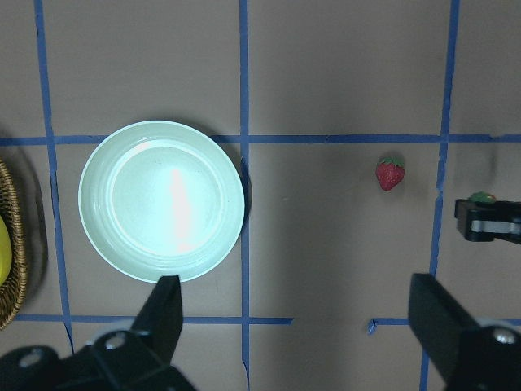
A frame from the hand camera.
> What direction, left or right, puts the gripper in line with the plate at pixel column 161, row 195?
left
> how far forward along the gripper's pointing direction is the plate at pixel column 161, row 195 relative to the finger tips
I need it in centimetres. Just the number.
30.7
